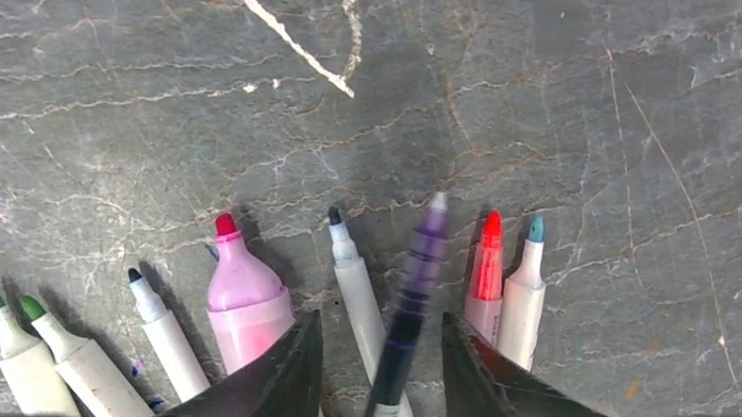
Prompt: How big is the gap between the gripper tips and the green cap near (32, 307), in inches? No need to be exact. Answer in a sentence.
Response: The straight-line distance between the gripper tips and the green cap near (32, 307) is 4 in.

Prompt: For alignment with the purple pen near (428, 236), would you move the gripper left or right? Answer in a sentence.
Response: Aligning the TCP with the purple pen near (428, 236) requires a shift to the right.

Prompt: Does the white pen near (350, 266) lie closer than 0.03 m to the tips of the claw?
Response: yes

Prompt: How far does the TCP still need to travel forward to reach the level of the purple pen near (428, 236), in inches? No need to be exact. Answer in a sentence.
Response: Projected onto the approach axis, the distance from the fingertips to the purple pen near (428, 236) comes to 1 in.

